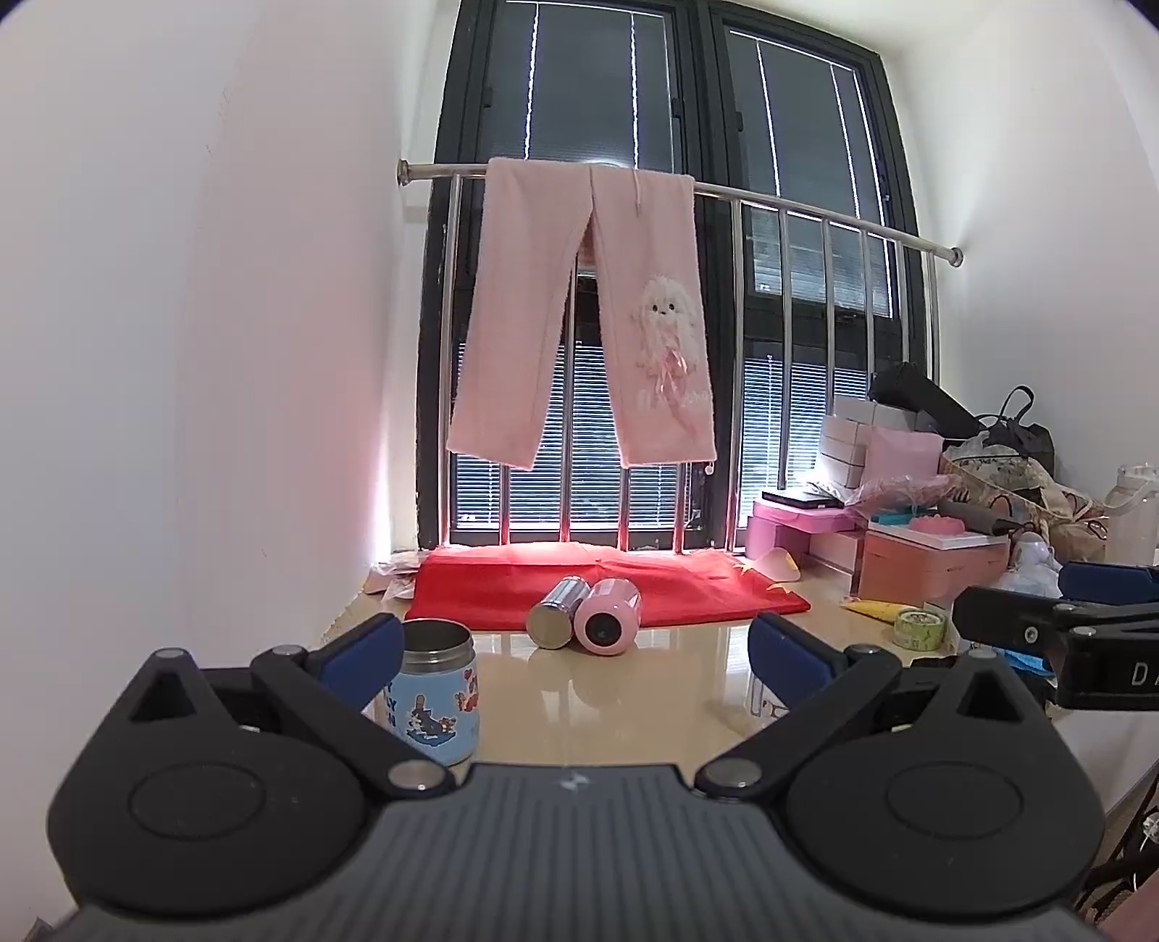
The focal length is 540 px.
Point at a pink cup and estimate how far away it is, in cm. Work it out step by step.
Pixel: (609, 613)
Edges: (576, 614), (639, 619)
Size in pixels = √((639 − 576)² + (619 − 614)²) = 63 px
Actual size ≈ 7.8 cm
Distance from the camera = focal length × actual size / size in pixels = 540 × 7.8 / 63 = 66.9 cm
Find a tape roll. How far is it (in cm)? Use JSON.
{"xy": [919, 629], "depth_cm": 62.6}
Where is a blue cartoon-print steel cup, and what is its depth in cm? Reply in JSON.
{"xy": [432, 698], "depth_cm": 38.8}
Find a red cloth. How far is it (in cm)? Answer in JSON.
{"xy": [480, 587], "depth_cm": 86.5}
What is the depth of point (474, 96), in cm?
112.6
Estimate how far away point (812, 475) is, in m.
1.218
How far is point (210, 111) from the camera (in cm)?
27.9
